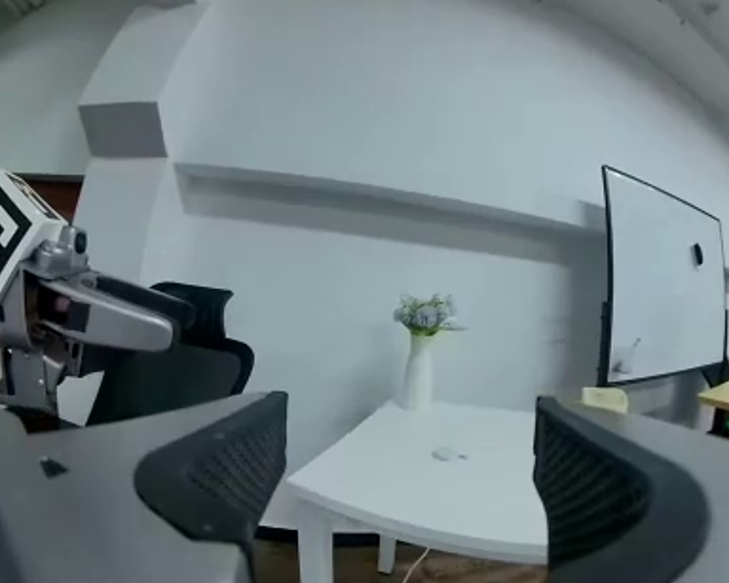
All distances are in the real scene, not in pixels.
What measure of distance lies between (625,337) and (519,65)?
1379 millimetres

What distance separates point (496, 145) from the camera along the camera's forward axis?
39.42 inches

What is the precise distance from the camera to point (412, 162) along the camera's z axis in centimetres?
97.2

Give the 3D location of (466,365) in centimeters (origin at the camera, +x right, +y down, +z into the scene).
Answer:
(41.2, 31.4, 112.5)

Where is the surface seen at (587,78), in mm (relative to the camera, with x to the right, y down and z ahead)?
(1254, -1228, 1070)

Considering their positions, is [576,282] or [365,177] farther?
[576,282]

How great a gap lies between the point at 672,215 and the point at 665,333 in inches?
24.03

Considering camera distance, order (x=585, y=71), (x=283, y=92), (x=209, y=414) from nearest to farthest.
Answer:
(x=209, y=414)
(x=283, y=92)
(x=585, y=71)

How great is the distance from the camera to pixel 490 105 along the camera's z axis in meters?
1.01

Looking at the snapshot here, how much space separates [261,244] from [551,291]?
1279mm

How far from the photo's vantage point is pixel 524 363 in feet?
3.74

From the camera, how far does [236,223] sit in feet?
3.54

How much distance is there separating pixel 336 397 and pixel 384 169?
865 millimetres

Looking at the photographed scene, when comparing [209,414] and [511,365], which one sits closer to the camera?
[209,414]

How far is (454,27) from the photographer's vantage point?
1.02 metres

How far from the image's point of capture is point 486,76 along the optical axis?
1.02m

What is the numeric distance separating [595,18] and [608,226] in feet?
5.94

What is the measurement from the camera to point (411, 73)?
99.0 centimetres

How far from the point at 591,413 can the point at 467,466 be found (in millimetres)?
586

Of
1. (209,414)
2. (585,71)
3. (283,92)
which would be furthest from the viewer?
(585,71)

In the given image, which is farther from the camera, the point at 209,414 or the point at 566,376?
the point at 566,376

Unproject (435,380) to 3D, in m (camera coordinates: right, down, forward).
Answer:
(0.279, 0.366, 1.117)

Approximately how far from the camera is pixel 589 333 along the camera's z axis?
1158mm
